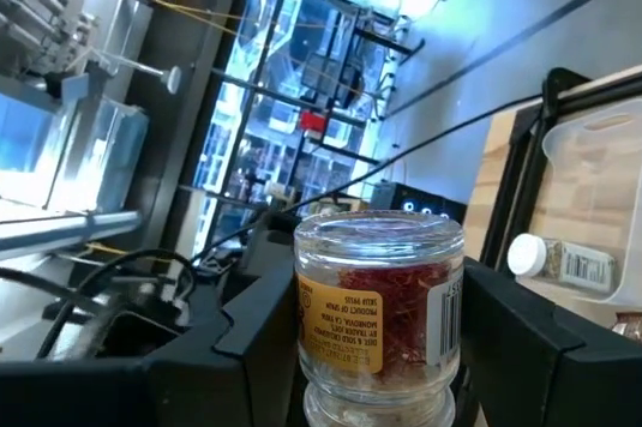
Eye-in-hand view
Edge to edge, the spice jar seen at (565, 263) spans 4.5 cm.
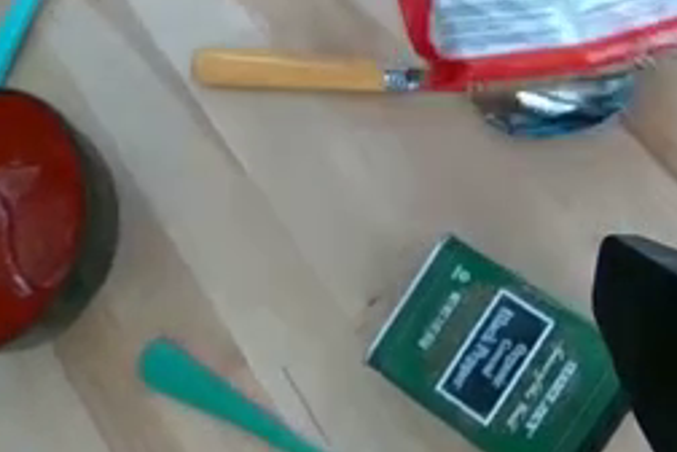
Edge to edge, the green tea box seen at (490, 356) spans 5.5 cm.
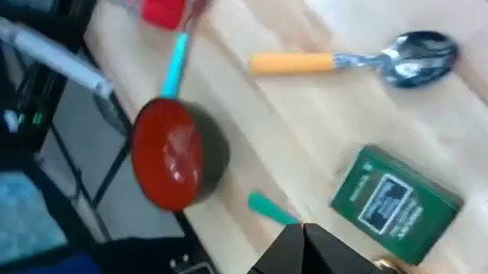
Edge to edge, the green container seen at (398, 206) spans 7.7 cm.
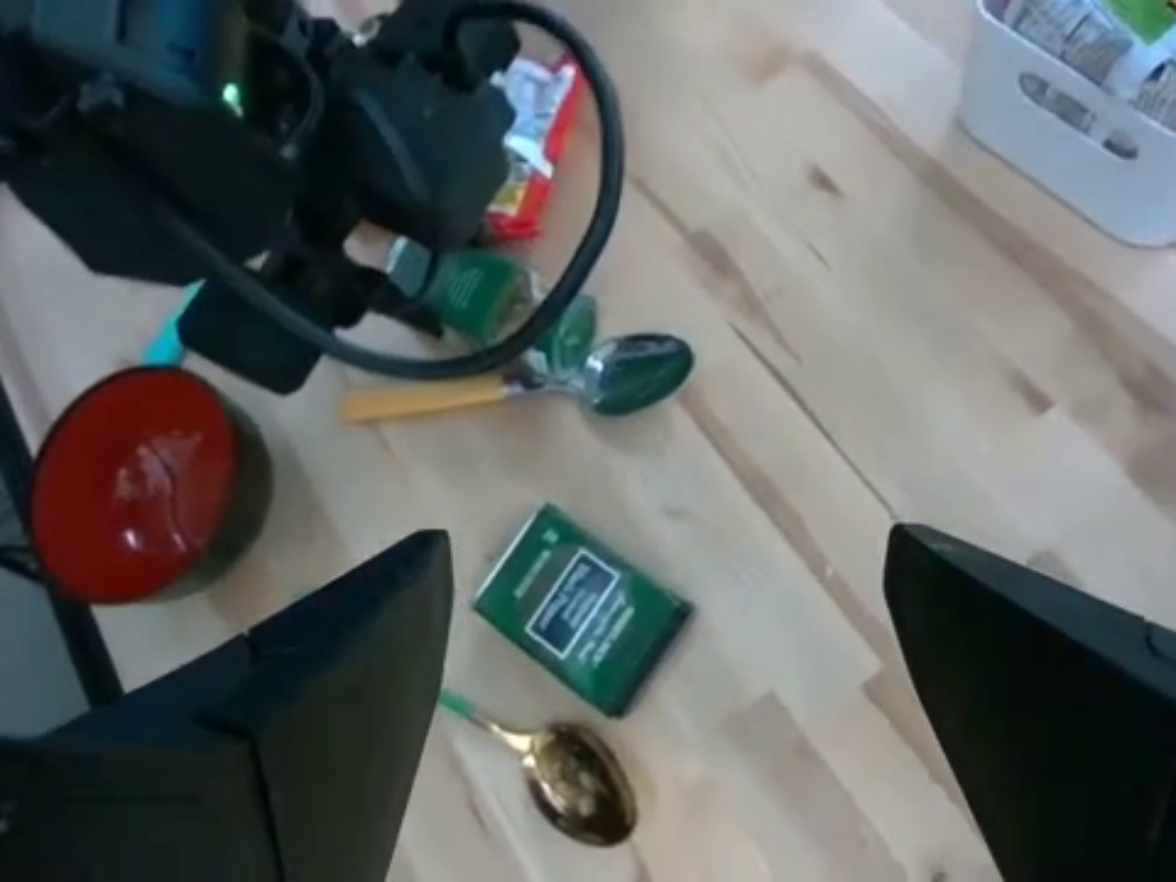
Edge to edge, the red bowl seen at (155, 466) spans 11.1 cm.
